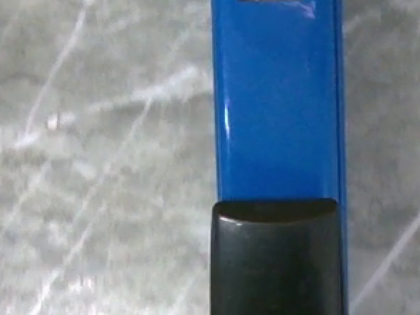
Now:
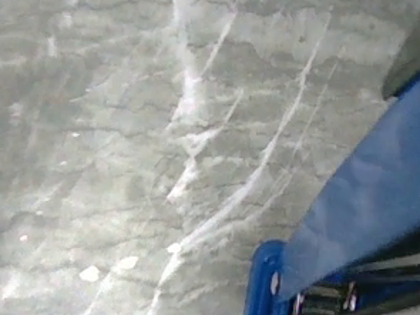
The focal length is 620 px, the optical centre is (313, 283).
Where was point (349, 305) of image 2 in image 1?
moved
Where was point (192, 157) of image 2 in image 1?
out of view
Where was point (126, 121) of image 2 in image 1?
out of view
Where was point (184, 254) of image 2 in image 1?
out of view
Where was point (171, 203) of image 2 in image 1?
out of view
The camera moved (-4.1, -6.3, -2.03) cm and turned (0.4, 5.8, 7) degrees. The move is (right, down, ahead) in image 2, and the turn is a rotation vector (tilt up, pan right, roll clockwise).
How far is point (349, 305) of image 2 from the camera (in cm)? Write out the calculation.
Match in image 1: it moved, so can't triangulate
Depth ≈ 15.2 cm
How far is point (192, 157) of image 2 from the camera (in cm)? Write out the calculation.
Match in image 1: out of view, so can't triangulate
Depth ≈ 16.7 cm
